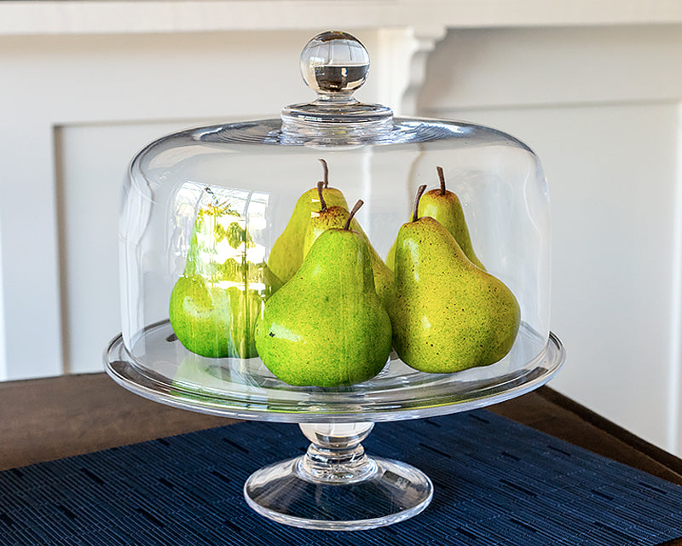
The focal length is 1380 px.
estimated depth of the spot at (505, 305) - 87.5 cm.
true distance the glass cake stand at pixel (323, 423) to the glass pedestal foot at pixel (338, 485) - 11.4 cm.
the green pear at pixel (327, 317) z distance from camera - 84.0 cm.
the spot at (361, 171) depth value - 91.0 cm.
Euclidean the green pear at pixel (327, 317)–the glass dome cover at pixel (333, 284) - 2.1 cm.
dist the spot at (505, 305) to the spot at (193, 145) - 24.4 cm.
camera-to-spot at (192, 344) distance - 89.7 cm.
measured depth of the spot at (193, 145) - 95.0 cm.
